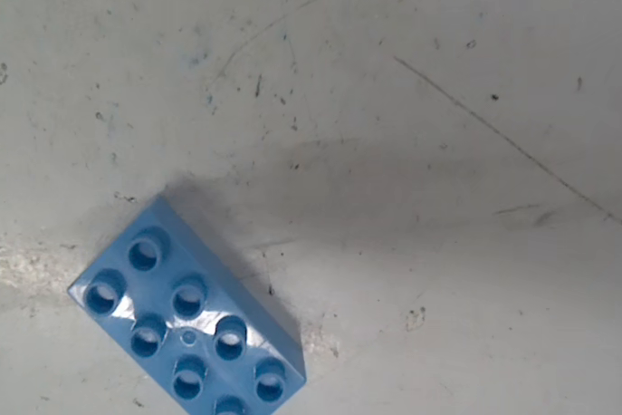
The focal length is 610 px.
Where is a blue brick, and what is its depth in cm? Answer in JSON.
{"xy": [160, 293], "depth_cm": 16.1}
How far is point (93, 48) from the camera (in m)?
0.17
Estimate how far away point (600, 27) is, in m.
0.17
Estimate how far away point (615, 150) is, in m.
0.17
